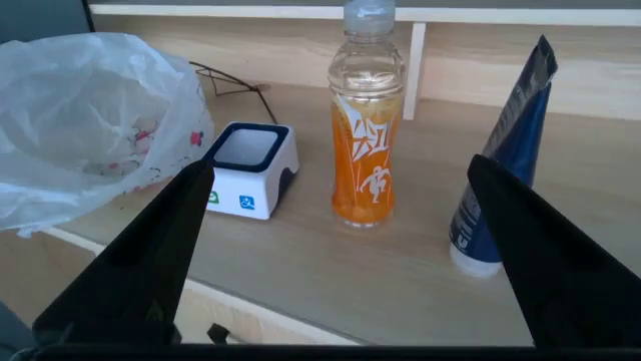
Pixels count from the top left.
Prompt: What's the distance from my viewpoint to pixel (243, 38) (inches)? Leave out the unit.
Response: 27.8

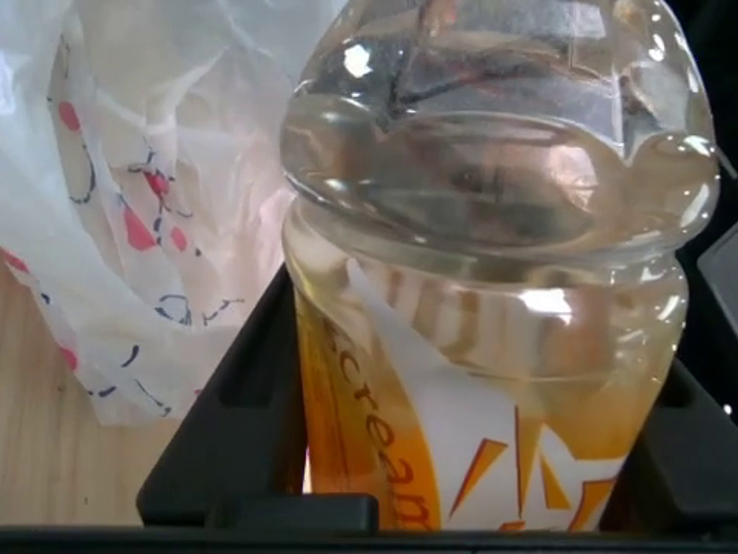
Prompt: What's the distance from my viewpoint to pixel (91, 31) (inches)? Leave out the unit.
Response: 10.6

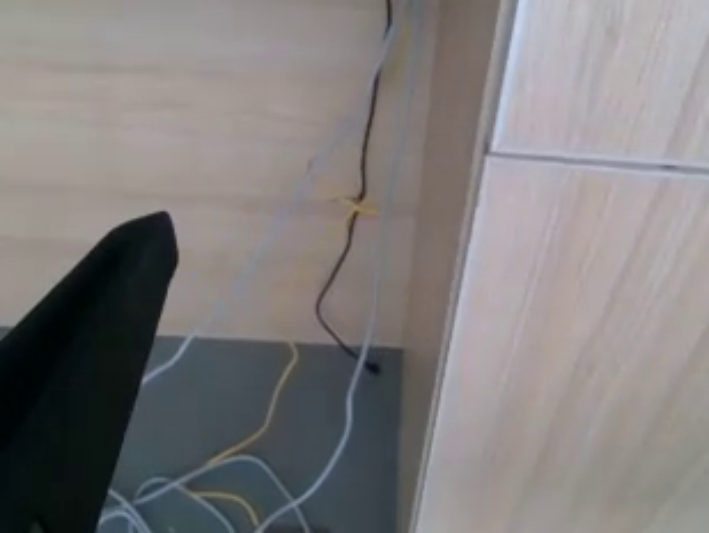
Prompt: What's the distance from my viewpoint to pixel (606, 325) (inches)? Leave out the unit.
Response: 18.0

